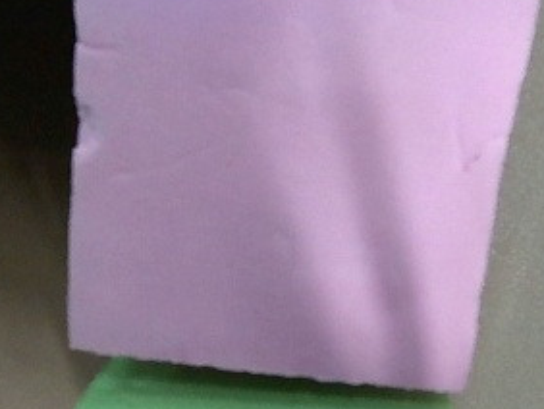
camera-to-pink block at [290, 163] distance - 10.0 cm
distance from camera to the spot at pixel [153, 14] - 9.8 cm
dist the spot at pixel [467, 101] to the pink block at [290, 163] - 2.4 cm
